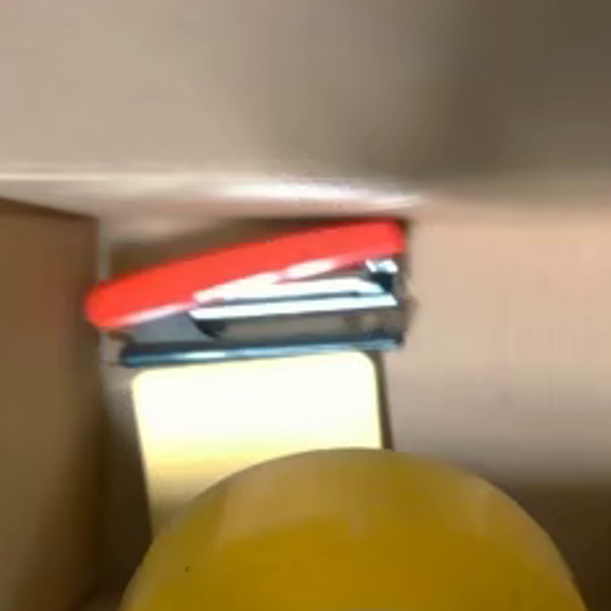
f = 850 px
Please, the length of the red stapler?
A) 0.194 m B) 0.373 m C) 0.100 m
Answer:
C
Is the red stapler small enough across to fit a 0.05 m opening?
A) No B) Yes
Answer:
B
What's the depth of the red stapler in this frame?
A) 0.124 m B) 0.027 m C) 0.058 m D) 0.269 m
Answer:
D
